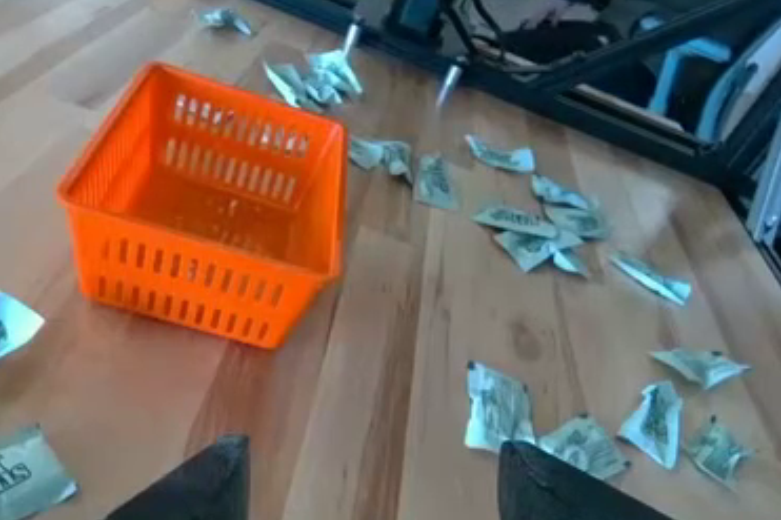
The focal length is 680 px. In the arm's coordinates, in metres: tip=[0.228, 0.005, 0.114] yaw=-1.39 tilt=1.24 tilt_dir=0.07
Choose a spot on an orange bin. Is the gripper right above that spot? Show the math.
Orange bin: at (203, 186)
Spot straight below the gripper: below the image
Error right in the image ≈ -0.048 m
Error up in the image ≈ 0.291 m
Image right, in the arm's axes = (cos(yaw), sin(yaw)) = (cos(-1.39), sin(-1.39)) = (0.180, -0.984)
Image up, in the arm's axes = (-sin(yaw), cos(yaw)) = (0.984, 0.180)
Move = error right * image right + error up * image up = -0.048 * (0.180, -0.984) + 0.291 * (0.984, 0.180) = (0.278, 0.100) m
Goal = tip + move = (0.228, 0.005) + (0.278, 0.100) = (0.506, 0.105) m
Length of the move = sqrt(0.278^2 + 0.100^2) = 0.295 m
Lined up (within 0.02 m)? 0.295 >= 0.02, so no
